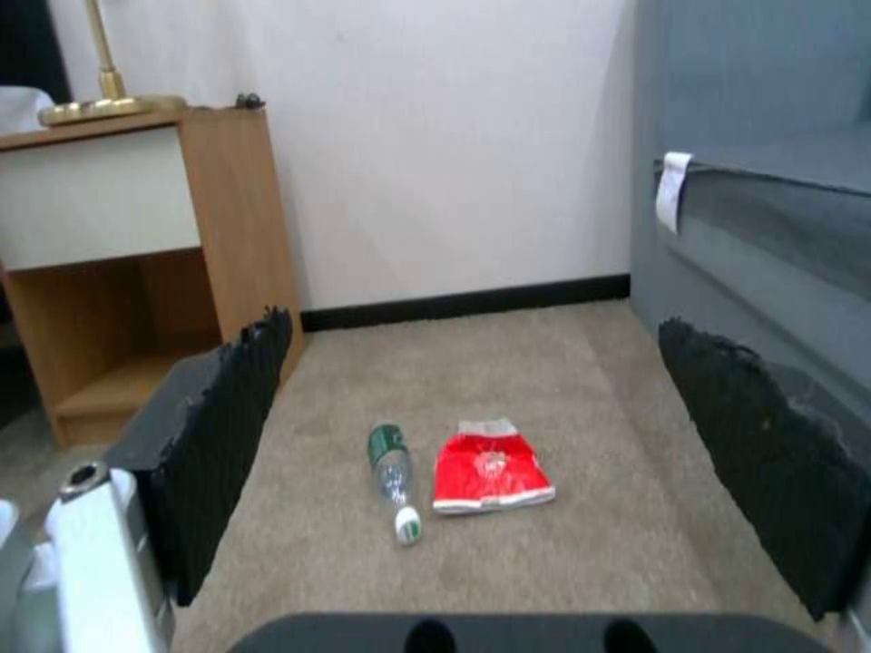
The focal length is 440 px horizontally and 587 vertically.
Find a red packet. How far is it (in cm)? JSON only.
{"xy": [488, 470], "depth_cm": 62.6}
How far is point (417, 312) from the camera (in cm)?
116.9
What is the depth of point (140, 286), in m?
1.07
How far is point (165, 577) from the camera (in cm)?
7.0
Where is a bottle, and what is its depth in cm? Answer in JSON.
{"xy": [388, 452], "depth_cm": 63.1}
